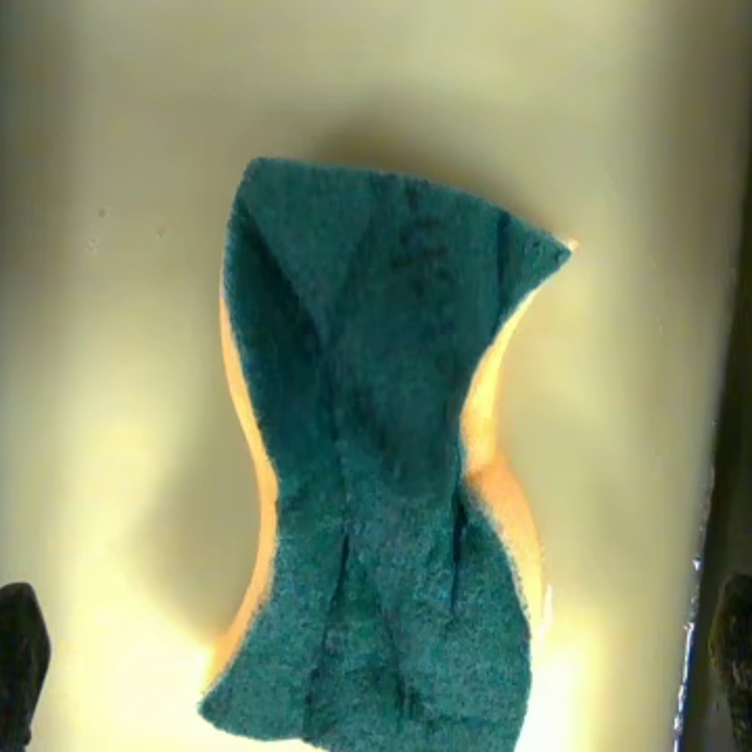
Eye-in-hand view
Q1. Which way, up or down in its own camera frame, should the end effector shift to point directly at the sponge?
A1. up

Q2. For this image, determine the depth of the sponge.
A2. 12.7 cm

